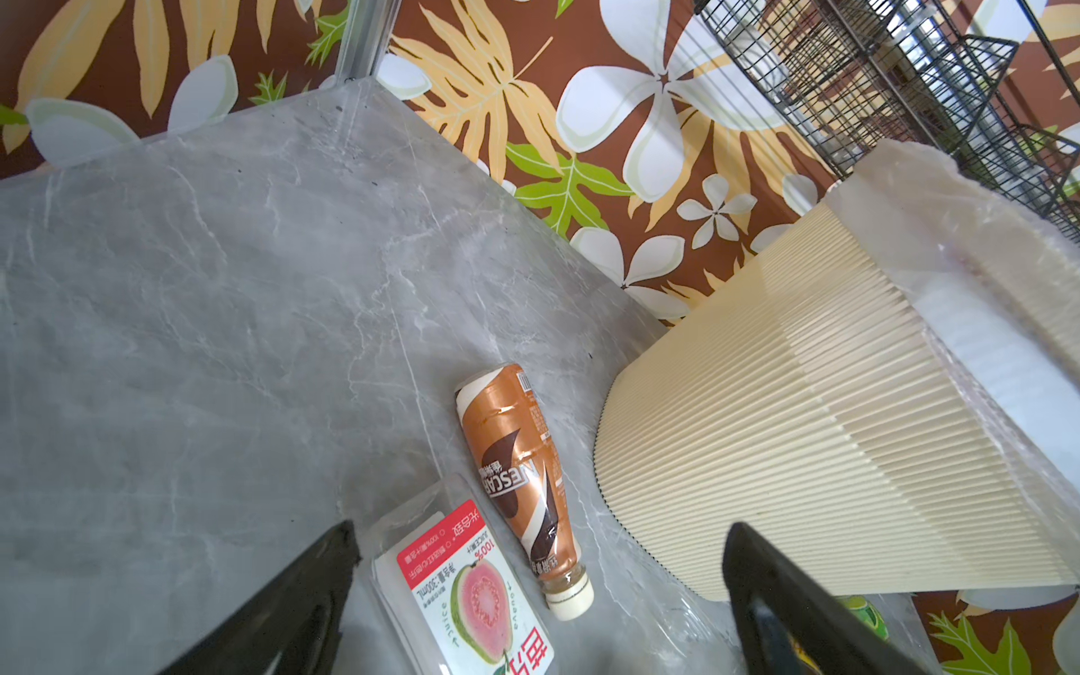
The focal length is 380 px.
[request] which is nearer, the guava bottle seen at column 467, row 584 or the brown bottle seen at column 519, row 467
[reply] The guava bottle
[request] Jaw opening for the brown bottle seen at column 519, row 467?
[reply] 1.9 in
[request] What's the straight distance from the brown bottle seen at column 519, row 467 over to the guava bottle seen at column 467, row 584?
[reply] 2.8 in
